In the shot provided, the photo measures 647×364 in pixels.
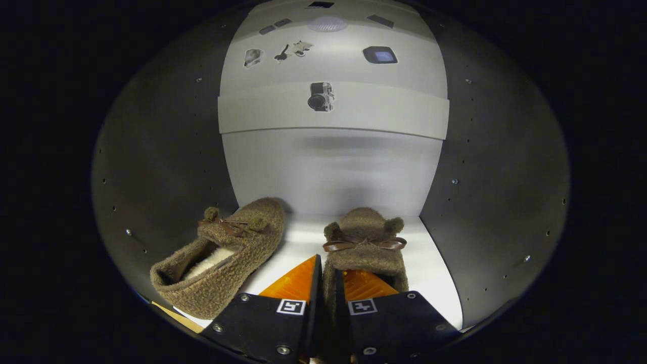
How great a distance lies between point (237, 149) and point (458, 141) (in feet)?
1.025

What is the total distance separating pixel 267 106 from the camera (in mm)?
190

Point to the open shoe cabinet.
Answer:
(162, 151)

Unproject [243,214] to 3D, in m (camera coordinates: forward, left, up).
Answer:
(0.178, 0.101, -0.035)

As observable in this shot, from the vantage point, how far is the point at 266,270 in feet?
0.540

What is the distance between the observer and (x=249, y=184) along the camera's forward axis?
0.252 metres

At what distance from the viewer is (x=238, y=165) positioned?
23.5cm

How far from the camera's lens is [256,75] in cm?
16.6

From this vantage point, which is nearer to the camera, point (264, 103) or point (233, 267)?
point (233, 267)

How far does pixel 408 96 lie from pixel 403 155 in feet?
0.322

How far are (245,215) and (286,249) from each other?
0.249 ft

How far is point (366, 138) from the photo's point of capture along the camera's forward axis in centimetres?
20.6

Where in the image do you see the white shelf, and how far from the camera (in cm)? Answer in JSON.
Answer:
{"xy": [435, 263], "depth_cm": 16.5}

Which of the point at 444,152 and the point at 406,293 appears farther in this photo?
the point at 444,152

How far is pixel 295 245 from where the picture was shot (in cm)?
21.2

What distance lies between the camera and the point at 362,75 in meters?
0.164

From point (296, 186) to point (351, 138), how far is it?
113 mm

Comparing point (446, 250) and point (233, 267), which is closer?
point (233, 267)

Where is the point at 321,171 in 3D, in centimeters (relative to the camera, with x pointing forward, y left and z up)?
(23.4, 0.9, 2.8)
